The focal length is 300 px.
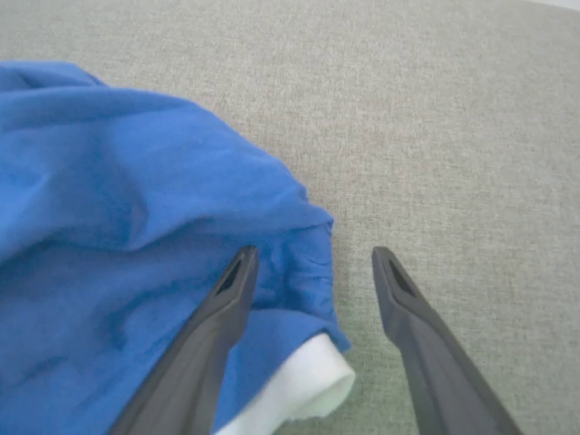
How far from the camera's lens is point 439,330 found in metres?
0.070

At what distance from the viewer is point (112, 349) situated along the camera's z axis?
0.096 metres

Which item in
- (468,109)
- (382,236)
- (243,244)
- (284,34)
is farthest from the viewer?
(284,34)

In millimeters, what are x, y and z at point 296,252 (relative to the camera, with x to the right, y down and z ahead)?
(3, 13, 112)

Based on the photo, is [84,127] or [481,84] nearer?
[84,127]

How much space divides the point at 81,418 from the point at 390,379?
10.6 cm

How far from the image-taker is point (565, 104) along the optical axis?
0.188 meters

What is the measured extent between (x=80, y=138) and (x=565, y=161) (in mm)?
239

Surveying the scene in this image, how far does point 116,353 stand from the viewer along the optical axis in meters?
0.096

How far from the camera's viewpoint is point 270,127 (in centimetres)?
17.2

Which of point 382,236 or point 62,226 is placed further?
point 382,236

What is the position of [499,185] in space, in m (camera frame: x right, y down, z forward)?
(0.115, -0.018, 0.154)

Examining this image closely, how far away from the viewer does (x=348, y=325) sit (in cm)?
12.6

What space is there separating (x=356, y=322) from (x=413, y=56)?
19.0 cm

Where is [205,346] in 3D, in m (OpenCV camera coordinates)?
(-0.020, 0.030, 0.072)

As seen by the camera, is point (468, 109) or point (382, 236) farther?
point (468, 109)

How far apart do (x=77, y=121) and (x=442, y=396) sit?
0.386 ft

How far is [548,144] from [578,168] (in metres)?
0.022

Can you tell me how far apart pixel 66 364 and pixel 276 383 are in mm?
63

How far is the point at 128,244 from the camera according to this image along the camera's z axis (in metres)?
0.093

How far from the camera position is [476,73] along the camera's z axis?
0.652 feet

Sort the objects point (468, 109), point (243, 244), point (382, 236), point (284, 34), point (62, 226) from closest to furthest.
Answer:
point (62, 226) < point (243, 244) < point (382, 236) < point (468, 109) < point (284, 34)

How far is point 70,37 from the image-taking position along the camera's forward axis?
216mm
